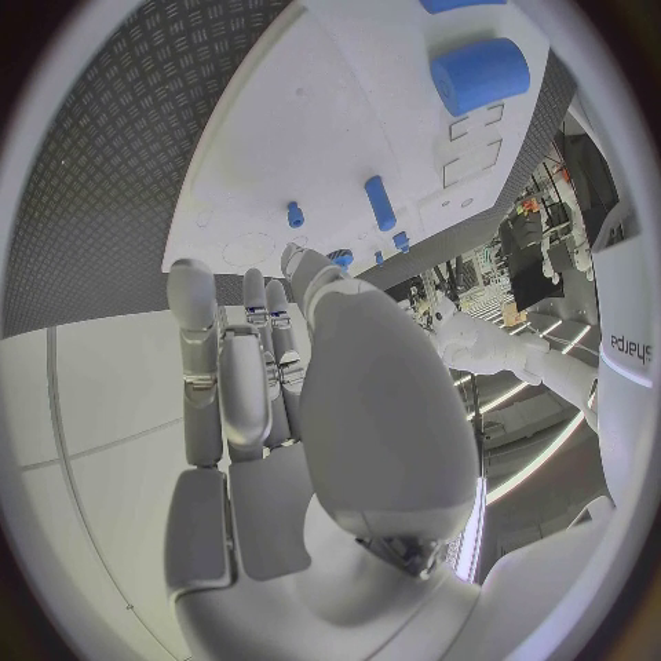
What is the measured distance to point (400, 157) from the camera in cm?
12.9

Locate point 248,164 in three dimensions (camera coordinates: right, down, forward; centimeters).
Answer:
(-5.3, -9.2, 10.3)

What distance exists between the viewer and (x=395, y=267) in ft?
1.648

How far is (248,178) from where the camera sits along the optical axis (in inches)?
4.50

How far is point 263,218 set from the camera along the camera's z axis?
0.162m

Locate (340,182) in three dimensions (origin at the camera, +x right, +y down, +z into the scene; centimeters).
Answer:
(1.5, -10.7, 14.8)

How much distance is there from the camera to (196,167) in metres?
0.087

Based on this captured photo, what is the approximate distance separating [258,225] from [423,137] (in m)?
0.167

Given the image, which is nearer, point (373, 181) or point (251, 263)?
point (373, 181)

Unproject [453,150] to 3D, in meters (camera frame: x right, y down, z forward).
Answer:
(0.118, -0.131, 0.113)

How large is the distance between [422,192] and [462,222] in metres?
0.212

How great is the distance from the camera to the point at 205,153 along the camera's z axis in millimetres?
82

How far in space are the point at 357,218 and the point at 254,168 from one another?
0.139m

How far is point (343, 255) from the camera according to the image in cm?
28.7

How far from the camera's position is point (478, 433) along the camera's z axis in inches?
22.78

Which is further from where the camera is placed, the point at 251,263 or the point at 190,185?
the point at 251,263

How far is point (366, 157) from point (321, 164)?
0.127 feet

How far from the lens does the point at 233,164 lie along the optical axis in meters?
0.098

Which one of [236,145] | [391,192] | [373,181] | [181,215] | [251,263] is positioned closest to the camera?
[236,145]

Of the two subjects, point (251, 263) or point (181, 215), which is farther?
point (251, 263)

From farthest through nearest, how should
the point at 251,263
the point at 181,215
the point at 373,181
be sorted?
the point at 251,263
the point at 373,181
the point at 181,215

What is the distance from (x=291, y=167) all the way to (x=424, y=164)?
13.0 centimetres

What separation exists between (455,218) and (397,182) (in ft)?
0.638
